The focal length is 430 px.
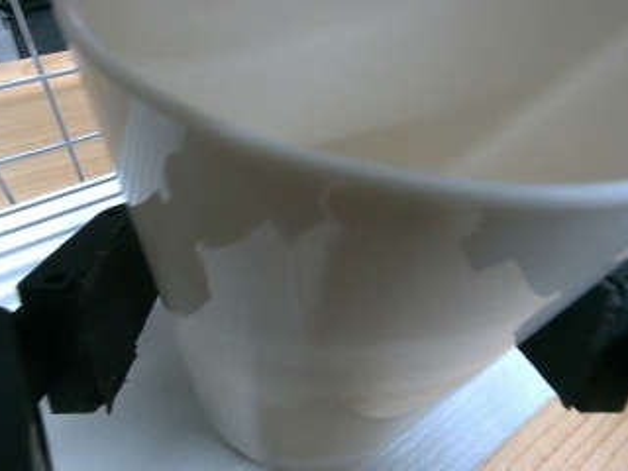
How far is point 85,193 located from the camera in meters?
0.16

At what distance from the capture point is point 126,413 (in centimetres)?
11.0

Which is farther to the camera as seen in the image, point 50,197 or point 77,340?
point 50,197

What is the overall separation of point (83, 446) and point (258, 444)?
5.0 cm

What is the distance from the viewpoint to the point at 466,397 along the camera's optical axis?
0.412 ft

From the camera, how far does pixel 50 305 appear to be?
2.56 inches

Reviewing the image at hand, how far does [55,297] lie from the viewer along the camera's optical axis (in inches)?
2.54

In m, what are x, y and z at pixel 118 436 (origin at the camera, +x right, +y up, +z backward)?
(-0.051, -0.052, -0.107)

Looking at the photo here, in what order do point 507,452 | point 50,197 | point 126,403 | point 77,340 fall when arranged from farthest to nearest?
point 50,197
point 507,452
point 126,403
point 77,340

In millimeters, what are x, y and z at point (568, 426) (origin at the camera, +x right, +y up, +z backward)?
(81, -61, -140)

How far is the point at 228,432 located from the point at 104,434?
0.04 m

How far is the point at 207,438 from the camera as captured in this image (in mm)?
109

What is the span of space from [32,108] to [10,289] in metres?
0.12

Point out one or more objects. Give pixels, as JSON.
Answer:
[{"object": "white paper cup", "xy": [385, 244]}]

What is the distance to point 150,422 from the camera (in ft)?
0.36

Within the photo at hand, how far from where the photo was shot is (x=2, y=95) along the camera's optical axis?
0.21 m

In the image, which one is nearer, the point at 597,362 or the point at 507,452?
the point at 597,362
